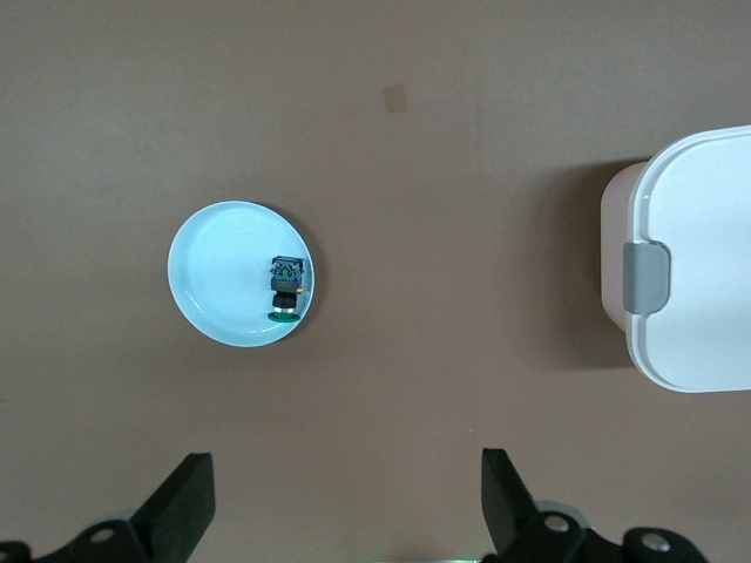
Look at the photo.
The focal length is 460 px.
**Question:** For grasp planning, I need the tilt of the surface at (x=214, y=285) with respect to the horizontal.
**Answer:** Approximately 0°.

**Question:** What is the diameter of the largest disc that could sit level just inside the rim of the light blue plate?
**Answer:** Approximately 17.4 cm.

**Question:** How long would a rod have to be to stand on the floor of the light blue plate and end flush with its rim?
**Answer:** Approximately 1.5 cm.

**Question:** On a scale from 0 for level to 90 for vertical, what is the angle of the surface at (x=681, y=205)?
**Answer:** Approximately 1°.

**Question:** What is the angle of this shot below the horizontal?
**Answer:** Approximately 77°.

